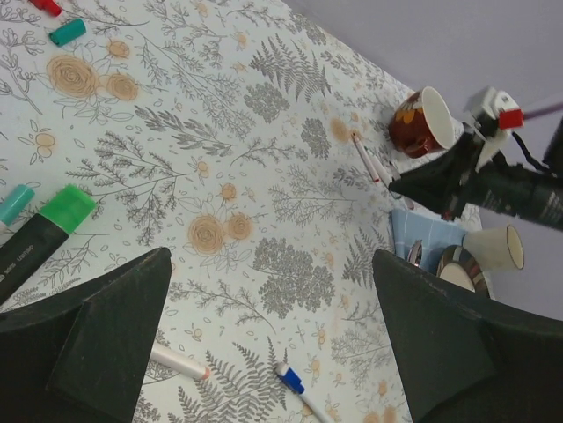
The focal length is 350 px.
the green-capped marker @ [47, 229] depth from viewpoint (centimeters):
24.5
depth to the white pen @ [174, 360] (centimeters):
29.2
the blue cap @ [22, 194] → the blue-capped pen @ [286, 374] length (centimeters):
28.6
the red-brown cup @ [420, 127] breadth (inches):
4.6
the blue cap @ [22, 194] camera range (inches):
9.7
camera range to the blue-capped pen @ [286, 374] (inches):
14.0
